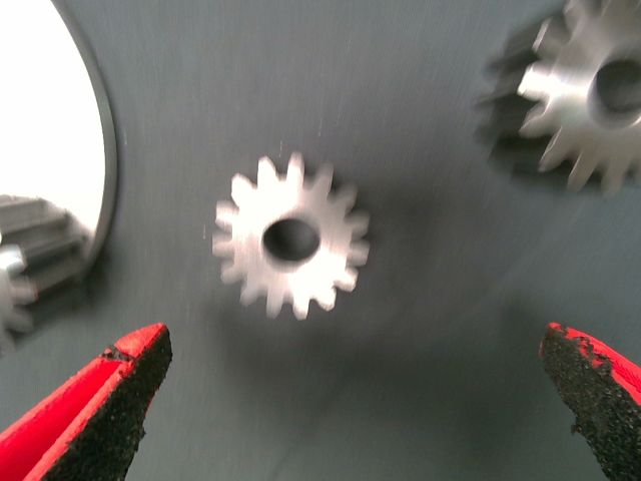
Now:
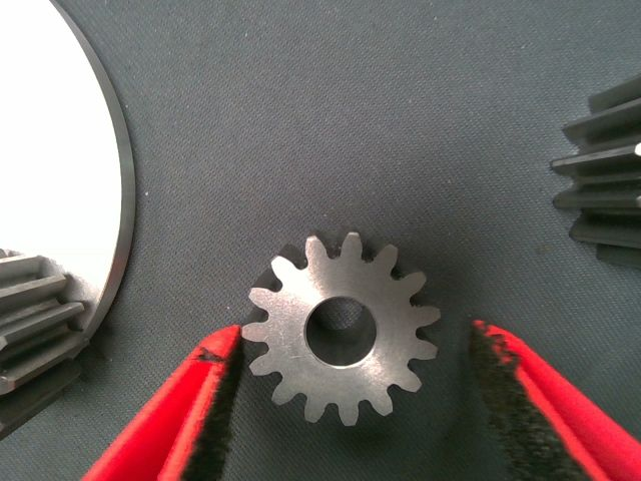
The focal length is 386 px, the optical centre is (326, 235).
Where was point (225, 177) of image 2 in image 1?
[193, 123]
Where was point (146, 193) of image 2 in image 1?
[125, 140]
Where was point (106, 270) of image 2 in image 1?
[98, 207]
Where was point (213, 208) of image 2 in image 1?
[185, 151]
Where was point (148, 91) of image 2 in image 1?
[116, 46]
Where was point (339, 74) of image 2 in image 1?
[285, 25]
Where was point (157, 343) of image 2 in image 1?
[148, 266]
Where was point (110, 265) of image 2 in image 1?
[101, 202]
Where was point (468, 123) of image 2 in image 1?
[400, 67]
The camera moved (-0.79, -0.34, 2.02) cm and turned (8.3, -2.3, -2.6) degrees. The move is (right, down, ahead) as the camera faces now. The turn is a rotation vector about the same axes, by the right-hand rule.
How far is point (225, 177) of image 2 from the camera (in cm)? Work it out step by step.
In image 1: (193, 123)
Lens distortion: small
Corrected for the turn = (193, 123) rotated by (-8.3, 2.3, 2.6) degrees = (218, 177)
Shift in x = 218 - 225 = -7 px, too small to triangulate
Estimated depth ≈ 9.9 cm
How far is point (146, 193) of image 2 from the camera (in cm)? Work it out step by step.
In image 1: (125, 140)
Lens distortion: small
Corrected for the turn = (125, 140) rotated by (-8.3, 2.3, 2.6) degrees = (152, 191)
Shift in x = 152 - 146 = 6 px, too small to triangulate
Estimated depth ≈ 9.9 cm
